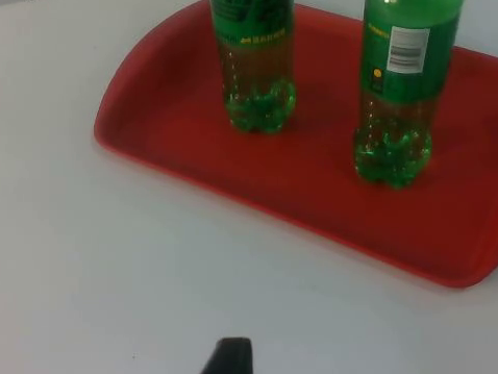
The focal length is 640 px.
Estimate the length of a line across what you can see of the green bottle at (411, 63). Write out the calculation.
Actual size ≈ 5.7 cm
Opposite edges: (361, 59), (447, 67)
Size in pixels = √((447 − 361)² + (67 − 59)²) = 86 px
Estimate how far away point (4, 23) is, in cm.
67.9
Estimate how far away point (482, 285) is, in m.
0.454
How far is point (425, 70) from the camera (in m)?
0.417
